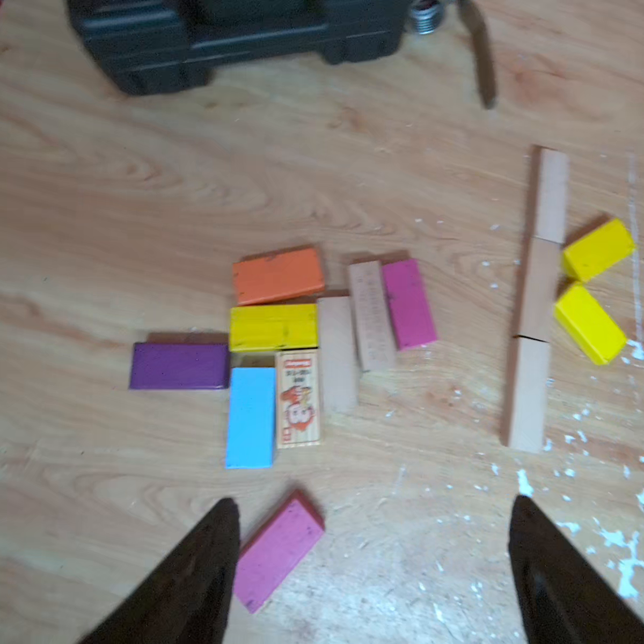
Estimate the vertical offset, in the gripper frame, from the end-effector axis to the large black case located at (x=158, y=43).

Roughly 128 mm up.

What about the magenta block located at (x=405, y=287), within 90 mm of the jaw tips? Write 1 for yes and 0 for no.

0

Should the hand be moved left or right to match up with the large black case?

Left!

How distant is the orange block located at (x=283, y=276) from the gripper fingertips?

191 mm in a straight line.

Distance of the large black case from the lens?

The camera is 235 mm from the large black case.

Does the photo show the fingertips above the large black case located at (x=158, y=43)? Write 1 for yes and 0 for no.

0.

